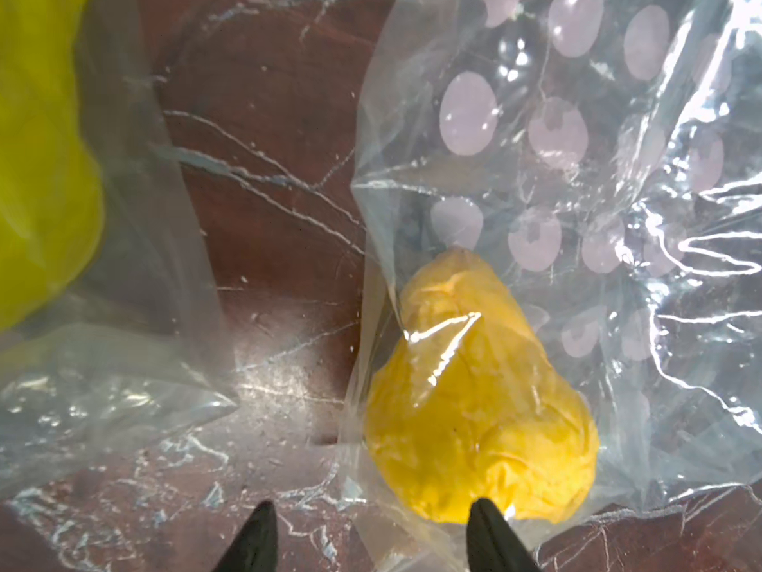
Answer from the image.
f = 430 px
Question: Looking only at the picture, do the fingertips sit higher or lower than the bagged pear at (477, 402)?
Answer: lower

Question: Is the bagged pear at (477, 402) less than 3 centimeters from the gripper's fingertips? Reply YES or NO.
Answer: NO

